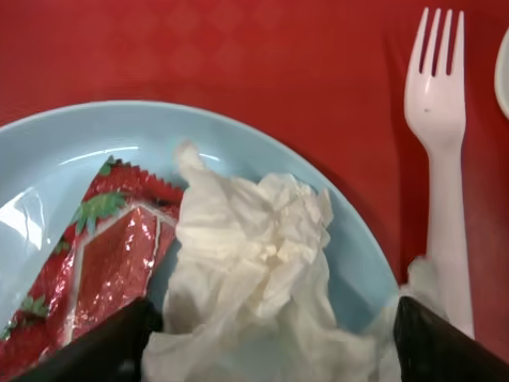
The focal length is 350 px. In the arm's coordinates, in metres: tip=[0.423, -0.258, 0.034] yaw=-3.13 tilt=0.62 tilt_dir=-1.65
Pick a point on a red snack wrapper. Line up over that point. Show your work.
Red snack wrapper: at (96, 256)
Where the gripper would land: (275, 313)
Gap right in the picture ~ -0.059 m
Gap up in the picture ~ 0.015 m
Picture right, in the arm's axes = (cos(yaw), sin(yaw)) = (cos(-3.13), sin(-3.13)) = (-1.000, -0.012)
Picture up, in the arm's axes = (-sin(yaw), cos(yaw)) = (0.012, -1.000)
Move = gap right * picture right + gap up * picture up = -0.059 * (-1.000, -0.012) + 0.015 * (0.012, -1.000) = (0.059, -0.014) m
Target = tip + move = (0.423, -0.258) + (0.059, -0.014) = (0.482, -0.272) m
Length of the move = sqrt(0.059**2 + (-0.014)**2) = 0.061 m
Lined up already (within 0.02 m)? 0.061 >= 0.02, so no
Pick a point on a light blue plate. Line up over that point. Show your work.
Light blue plate: at (0, 213)
Where the gripper would land: (275, 313)
Gap right in the picture ~ -0.100 m
Gap up in the picture ~ 0.029 m
Picture right, in the arm's axes = (cos(yaw), sin(yaw)) = (cos(-3.13), sin(-3.13)) = (-1.000, -0.012)
Picture up, in the arm's axes = (-sin(yaw), cos(yaw)) = (0.012, -1.000)
Move = gap right * picture right + gap up * picture up = -0.100 * (-1.000, -0.012) + 0.029 * (0.012, -1.000) = (0.100, -0.028) m
Target = tip + move = (0.423, -0.258) + (0.100, -0.028) = (0.523, -0.286) m
Length of the move = sqrt(0.100**2 + (-0.028)**2) = 0.104 m
Lined up already (within 0.02 m)? 0.104 >= 0.02, so no
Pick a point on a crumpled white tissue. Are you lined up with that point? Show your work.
Crumpled white tissue: at (246, 268)
Where the gripper would land: (275, 313)
Gap right in the picture ~ -0.009 m
Gap up in the picture ~ 0.012 m
Picture right, in the arm's axes = (cos(yaw), sin(yaw)) = (cos(-3.13), sin(-3.13)) = (-1.000, -0.012)
Picture up, in the arm's axes = (-sin(yaw), cos(yaw)) = (0.012, -1.000)
Move = gap right * picture right + gap up * picture up = -0.009 * (-1.000, -0.012) + 0.012 * (0.012, -1.000) = (0.009, -0.012) m
Target = tip + move = (0.423, -0.258) + (0.009, -0.012) = (0.432, -0.270) m
Length of the move = sqrt(0.009**2 + (-0.012)**2) = 0.015 m
Lined up (within 0.02 m)? 0.015 < 0.02, so yes
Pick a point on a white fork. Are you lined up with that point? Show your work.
White fork: at (436, 139)
Where the gripper would land: (275, 313)
Gap right in the picture ~ 0.066 m
Gap up in the picture ~ 0.062 m
Picture right, in the arm's axes = (cos(yaw), sin(yaw)) = (cos(-3.13), sin(-3.13)) = (-1.000, -0.012)
Picture up, in the arm's axes = (-sin(yaw), cos(yaw)) = (0.012, -1.000)
Move = gap right * picture right + gap up * picture up = 0.066 * (-1.000, -0.012) + 0.062 * (0.012, -1.000) = (-0.065, -0.063) m
Target = tip + move = (0.423, -0.258) + (-0.065, -0.063) = (0.358, -0.321) m
Length of the move = sqrt((-0.065)**2 + (-0.063)**2) = 0.091 m
Lined up (within 0.02 m)? 0.091 >= 0.02, so no
